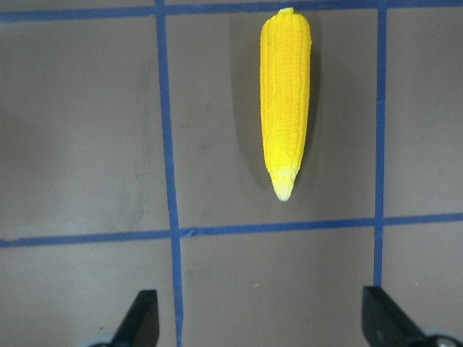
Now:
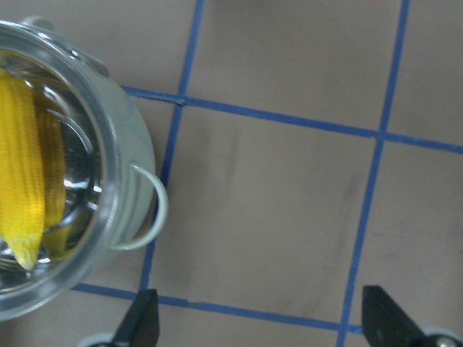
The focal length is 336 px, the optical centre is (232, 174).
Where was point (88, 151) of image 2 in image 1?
out of view
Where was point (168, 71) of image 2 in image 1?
out of view
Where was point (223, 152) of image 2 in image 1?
out of view
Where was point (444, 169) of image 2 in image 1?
[243, 34]
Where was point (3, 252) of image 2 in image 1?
out of view
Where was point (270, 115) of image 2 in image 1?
[27, 17]
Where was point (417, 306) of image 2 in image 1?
[249, 194]
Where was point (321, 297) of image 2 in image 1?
[143, 206]
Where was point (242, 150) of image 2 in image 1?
[9, 65]
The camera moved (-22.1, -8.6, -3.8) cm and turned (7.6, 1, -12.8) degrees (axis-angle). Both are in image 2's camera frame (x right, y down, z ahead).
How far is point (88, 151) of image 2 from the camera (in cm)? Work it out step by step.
Same point in image 1: out of view, so can't triangulate
Depth ~ 35.0 cm
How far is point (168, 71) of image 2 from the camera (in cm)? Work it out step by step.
Same point in image 1: out of view, so can't triangulate
Depth ~ 38.8 cm
